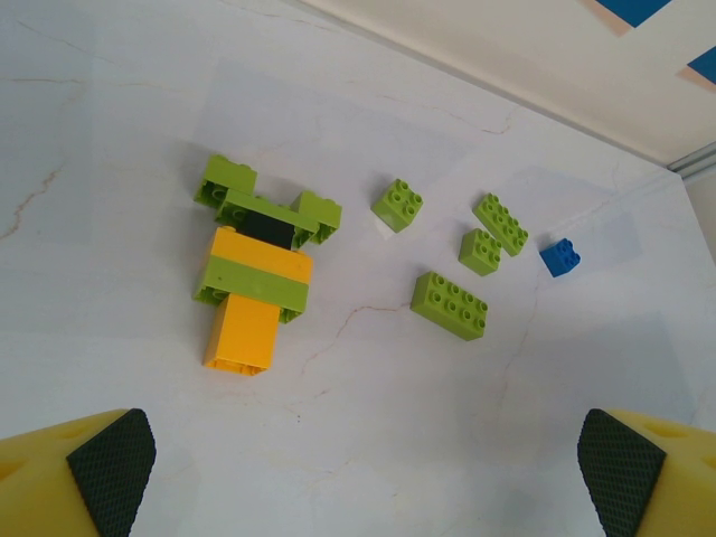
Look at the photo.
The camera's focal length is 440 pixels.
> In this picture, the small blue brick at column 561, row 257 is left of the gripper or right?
right
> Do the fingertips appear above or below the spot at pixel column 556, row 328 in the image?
below
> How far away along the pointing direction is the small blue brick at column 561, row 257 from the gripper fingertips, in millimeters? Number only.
351
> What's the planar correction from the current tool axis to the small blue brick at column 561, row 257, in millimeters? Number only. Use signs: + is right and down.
208, 118
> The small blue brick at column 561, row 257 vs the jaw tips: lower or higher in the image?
higher
